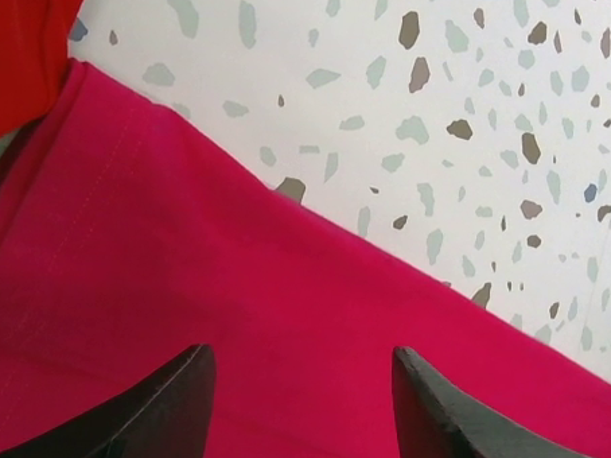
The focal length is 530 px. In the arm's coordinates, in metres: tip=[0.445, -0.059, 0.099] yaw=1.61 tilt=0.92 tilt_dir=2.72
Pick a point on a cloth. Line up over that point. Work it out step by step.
Cloth: at (35, 315)
Spot straight below the gripper: (206, 319)
Error right in the image ~ -0.063 m
Error up in the image ~ 0.006 m
Image right, in the arm's axes = (cos(yaw), sin(yaw)) = (cos(1.61), sin(1.61)) = (-0.039, 0.999)
Image up, in the arm's axes = (-sin(yaw), cos(yaw)) = (-0.999, -0.039)
Move = error right * image right + error up * image up = -0.063 * (-0.039, 0.999) + 0.006 * (-0.999, -0.039) = (-0.004, -0.063) m
Target = tip + move = (0.445, -0.059) + (-0.004, -0.063) = (0.441, -0.122) m
Distance to move = sqrt((-0.004)**2 + (-0.063)**2) = 0.063 m
Lined up before the move (within 0.02 m)? 0.063 >= 0.02, so no
